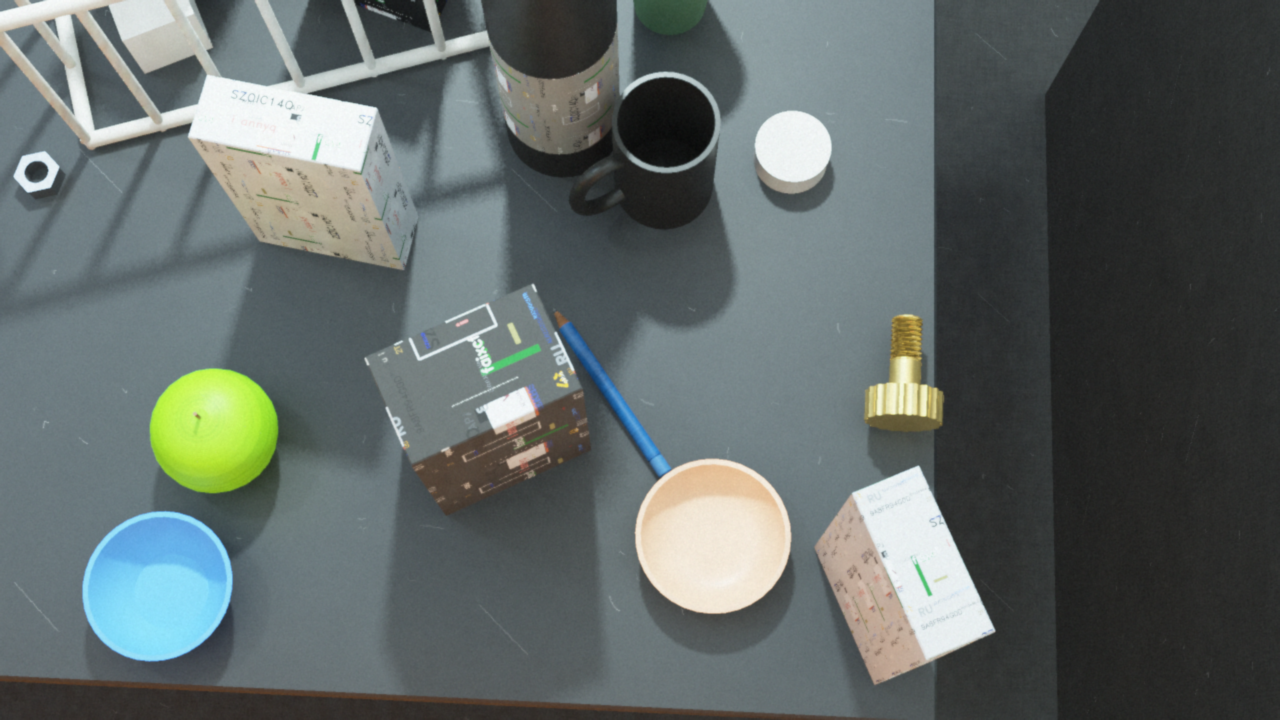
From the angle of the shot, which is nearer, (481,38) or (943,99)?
(481,38)

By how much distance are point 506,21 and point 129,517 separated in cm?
39.5

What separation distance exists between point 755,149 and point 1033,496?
1036mm

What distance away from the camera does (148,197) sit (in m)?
1.052

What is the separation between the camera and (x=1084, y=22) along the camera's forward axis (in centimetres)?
211.1

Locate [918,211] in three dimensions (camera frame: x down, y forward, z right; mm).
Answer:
(-98, 1049, 183)

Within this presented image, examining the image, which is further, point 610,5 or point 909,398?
point 909,398

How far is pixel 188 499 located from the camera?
3.276ft

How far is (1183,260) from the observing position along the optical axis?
1.496 meters

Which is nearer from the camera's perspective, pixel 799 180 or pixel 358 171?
pixel 358 171

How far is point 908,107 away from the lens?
1.069m

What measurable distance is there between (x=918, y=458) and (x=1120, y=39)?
35.97 inches

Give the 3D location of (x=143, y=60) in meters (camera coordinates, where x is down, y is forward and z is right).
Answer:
(-0.199, 1.060, -0.330)

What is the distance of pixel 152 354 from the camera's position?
3.357 ft

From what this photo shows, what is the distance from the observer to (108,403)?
101.5 centimetres

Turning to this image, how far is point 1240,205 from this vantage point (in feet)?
4.443

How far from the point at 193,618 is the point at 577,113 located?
38.7 centimetres
